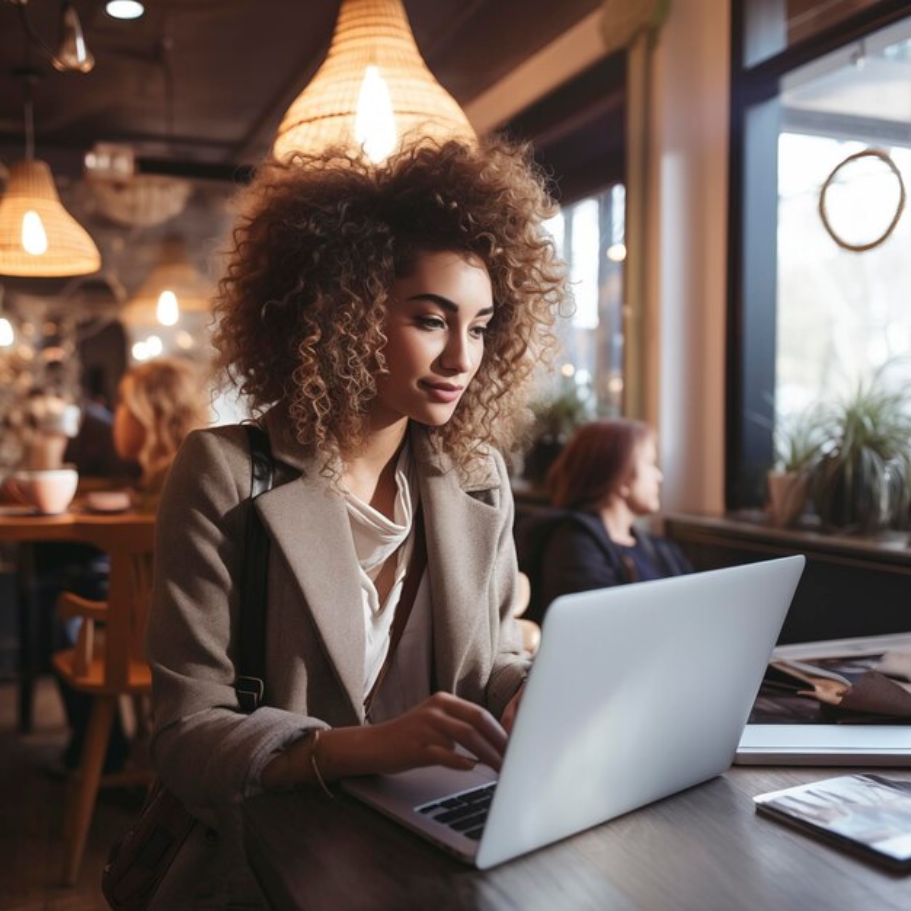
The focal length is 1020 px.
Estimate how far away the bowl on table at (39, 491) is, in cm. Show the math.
Endpoints: (8, 482), (78, 482)
Real span: about 23.1 cm
Apparent span = 78 - 8 = 70 px
Depth = focal length * real span / apparent span = 1020 * 23.1 / 70 = 336.6 cm
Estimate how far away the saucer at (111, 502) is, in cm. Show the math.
Endpoints: (85, 502), (131, 502)
Real span: about 16.3 cm
Apparent span = 131 - 85 = 46 px
Depth = focal length * real span / apparent span = 1020 * 16.3 / 46 = 361.4 cm
